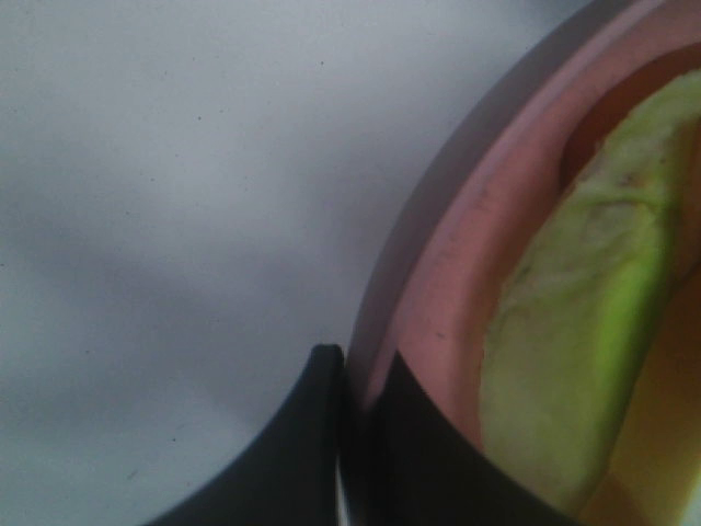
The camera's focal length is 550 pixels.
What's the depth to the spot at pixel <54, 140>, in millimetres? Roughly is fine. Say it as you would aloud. one hundred seventy-nine millimetres
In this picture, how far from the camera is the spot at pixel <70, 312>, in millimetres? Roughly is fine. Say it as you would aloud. one hundred ninety-nine millimetres
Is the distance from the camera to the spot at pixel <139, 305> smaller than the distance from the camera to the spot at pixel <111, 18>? no
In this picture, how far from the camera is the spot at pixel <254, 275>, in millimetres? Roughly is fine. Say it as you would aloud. two hundred twenty-one millimetres
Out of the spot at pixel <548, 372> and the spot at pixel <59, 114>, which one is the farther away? the spot at pixel <59, 114>
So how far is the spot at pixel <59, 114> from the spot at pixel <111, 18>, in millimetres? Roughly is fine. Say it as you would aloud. thirty-five millimetres
